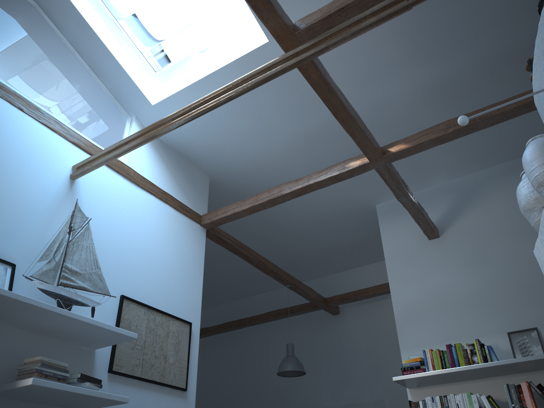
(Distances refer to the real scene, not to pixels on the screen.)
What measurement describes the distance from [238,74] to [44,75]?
174 centimetres

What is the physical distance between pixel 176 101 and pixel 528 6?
10.8 ft

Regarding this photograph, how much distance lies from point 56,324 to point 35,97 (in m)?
2.02

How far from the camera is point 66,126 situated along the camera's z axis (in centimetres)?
413

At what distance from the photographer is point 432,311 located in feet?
17.7

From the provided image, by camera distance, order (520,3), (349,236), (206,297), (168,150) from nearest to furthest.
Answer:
(520,3)
(168,150)
(349,236)
(206,297)

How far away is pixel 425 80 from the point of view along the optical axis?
15.1ft

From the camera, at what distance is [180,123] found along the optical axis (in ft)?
11.4

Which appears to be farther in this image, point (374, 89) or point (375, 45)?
point (374, 89)

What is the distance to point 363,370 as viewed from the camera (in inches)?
287

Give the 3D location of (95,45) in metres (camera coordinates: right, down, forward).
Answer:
(-1.71, -1.53, 4.57)

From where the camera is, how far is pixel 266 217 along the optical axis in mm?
6700

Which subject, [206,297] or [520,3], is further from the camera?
[206,297]

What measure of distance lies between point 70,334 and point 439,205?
4.50 m

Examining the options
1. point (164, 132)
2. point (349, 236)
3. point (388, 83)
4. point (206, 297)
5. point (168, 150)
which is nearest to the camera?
point (164, 132)

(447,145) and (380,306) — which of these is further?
(380,306)

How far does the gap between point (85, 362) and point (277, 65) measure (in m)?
2.62

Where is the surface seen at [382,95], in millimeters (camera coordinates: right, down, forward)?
(1114, -1093, 4763)

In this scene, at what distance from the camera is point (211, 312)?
955 centimetres

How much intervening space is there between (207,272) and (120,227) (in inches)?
157

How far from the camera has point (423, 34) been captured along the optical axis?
4155 millimetres

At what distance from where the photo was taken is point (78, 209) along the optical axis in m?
3.72

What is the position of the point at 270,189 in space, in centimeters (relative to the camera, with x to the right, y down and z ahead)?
(-1, -16, 502)
